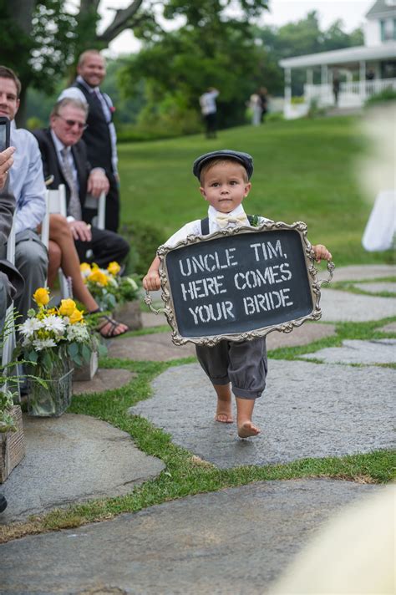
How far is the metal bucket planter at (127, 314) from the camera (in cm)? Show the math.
Endpoints: (132, 300), (132, 330)
Actual span ≈ 21.9 cm
Span in the image = 330 − 300 = 30 px
Focal length ≈ 900 px
Depth = focal length × actual span / span in the image = 900 × 21.9 / 30 = 657.0 cm
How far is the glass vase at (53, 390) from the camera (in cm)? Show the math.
Endpoints: (72, 369), (29, 414)
Actual span ≈ 29.6 cm
Span in the image = √((72 − 29)² + (414 − 369)²) = 62 px
Depth = focal length × actual span / span in the image = 900 × 29.6 / 62 = 429.7 cm
